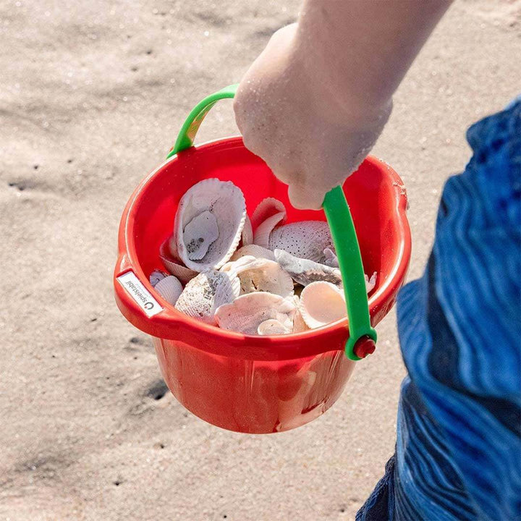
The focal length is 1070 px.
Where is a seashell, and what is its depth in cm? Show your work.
Location: (205, 226)
Endpoints: (195, 270), (222, 181)
Apparent size = √((222 - 195)² + (270 - 181)²) = 93 px
Real size ≈ 6.0 cm
Distance from the camera = focal length × real size / apparent size = 1070 × 6.0 / 93 = 69.0 cm
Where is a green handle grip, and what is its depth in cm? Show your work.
Location: (336, 226)
Endpoints: (203, 100), (375, 341)
Apparent size = √((375 - 203)² + (341 - 100)²) = 296 px
Real size ≈ 14.4 cm
Distance from the camera = focal length × real size / apparent size = 1070 × 14.4 / 296 = 52.1 cm
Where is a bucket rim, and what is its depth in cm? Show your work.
Location: (237, 339)
Endpoints: (116, 285), (402, 283)
Apparent size = √((402 - 116)² + (285 - 283)²) = 286 px
Real size ≈ 15.0 cm
Distance from the camera = focal length × real size / apparent size = 1070 × 15.0 / 286 = 56.1 cm
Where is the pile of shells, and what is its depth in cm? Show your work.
Location: (250, 265)
Endpoints: (169, 237), (369, 289)
Apparent size = √((369 - 169)² + (289 - 237)²) = 207 px
Real size ≈ 12.7 cm
Distance from the camera = focal length × real size / apparent size = 1070 × 12.7 / 207 = 65.6 cm
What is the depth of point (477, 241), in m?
0.412
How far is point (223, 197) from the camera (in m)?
0.678
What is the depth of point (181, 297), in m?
0.637
